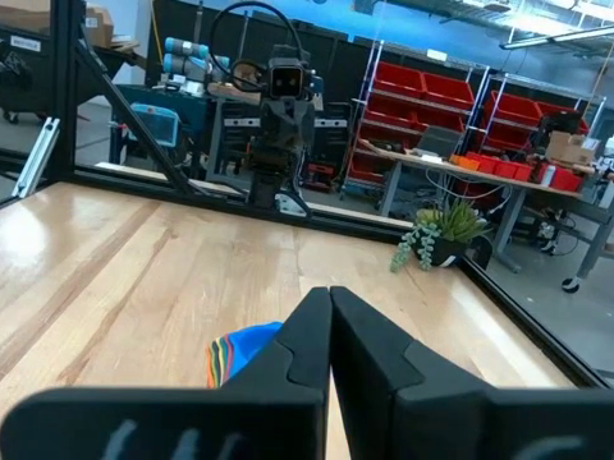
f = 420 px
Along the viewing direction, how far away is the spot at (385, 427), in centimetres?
The spot at (385, 427) sits about 6.3 centimetres away.
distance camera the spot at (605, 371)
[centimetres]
Roughly 227.4 centimetres.
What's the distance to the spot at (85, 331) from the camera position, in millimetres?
About 354 millimetres.
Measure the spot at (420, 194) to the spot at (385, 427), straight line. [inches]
approx 158.6 inches
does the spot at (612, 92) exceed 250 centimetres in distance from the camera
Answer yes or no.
Yes
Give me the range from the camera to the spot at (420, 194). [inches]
The depth is 155.0 inches.
